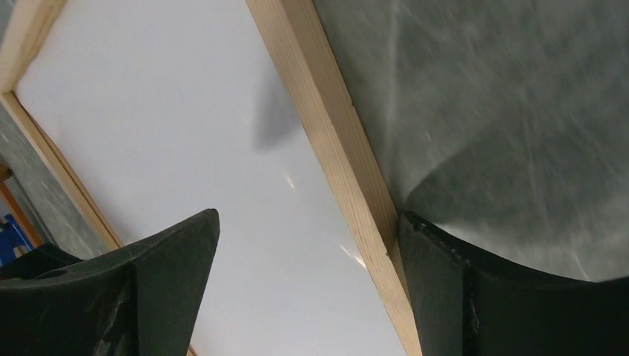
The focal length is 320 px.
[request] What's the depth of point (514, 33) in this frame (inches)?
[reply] 3.9in.
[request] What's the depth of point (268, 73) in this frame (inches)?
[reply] 6.0in.
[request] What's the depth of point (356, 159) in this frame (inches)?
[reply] 5.4in.
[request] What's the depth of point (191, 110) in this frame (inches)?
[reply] 7.5in.
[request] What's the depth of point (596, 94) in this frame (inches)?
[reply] 3.8in.
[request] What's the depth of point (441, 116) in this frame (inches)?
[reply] 4.8in.
